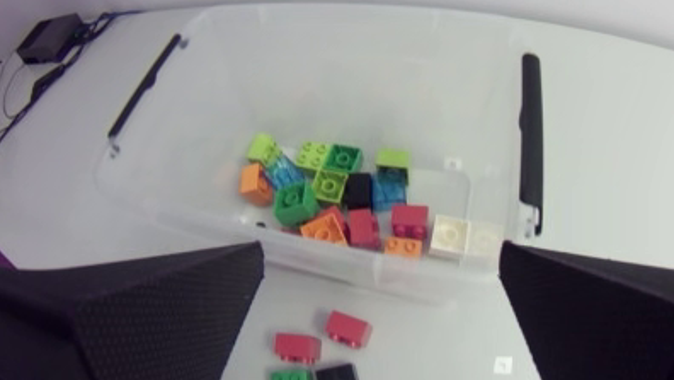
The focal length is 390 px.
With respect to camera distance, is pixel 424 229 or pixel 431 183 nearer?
pixel 424 229

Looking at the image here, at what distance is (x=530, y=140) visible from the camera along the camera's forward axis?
18.2 cm

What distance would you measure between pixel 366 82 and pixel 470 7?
0.310 metres

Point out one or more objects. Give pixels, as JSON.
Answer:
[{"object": "container", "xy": [496, 155]}]

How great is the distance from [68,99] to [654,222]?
937mm

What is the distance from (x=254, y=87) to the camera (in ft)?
1.196

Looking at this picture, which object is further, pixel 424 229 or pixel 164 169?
pixel 424 229

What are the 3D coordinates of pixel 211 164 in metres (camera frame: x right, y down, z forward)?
(-0.120, -0.022, 0.357)

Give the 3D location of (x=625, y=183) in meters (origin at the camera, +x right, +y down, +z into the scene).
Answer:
(0.305, 0.000, 0.331)

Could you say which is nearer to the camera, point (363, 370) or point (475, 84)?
point (475, 84)

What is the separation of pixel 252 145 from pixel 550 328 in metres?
0.370

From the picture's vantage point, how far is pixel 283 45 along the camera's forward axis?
312 millimetres

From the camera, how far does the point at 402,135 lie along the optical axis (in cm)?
35.9

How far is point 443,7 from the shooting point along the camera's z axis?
1.716 ft

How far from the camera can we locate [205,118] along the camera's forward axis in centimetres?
33.9

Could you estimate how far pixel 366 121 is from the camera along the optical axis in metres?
0.359

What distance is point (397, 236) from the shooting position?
342 millimetres

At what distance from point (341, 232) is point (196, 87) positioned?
0.180 m
